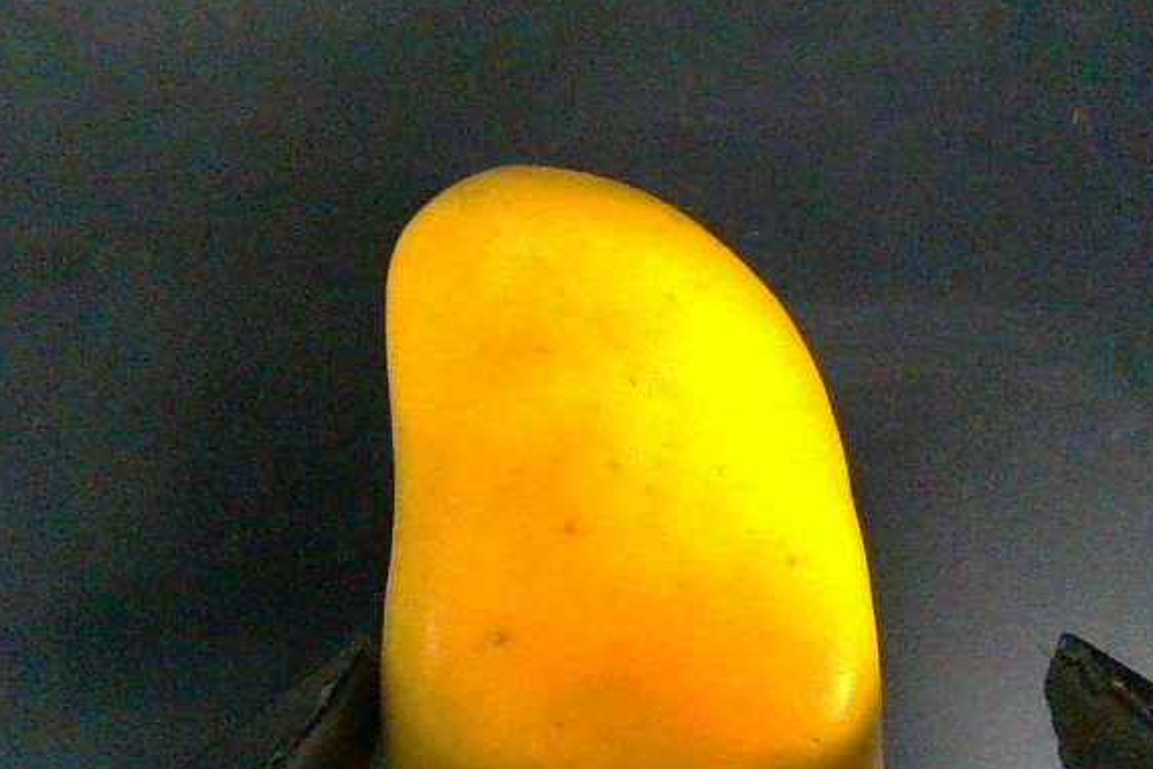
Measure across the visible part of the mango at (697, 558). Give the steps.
Physical size ~ 5.3 cm
Endpoints: (391, 558), (864, 558)
Size in the image = 864 - 391 = 473 px
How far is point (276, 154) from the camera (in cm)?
14.1
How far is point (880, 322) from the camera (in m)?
0.145
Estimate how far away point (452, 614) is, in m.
0.081
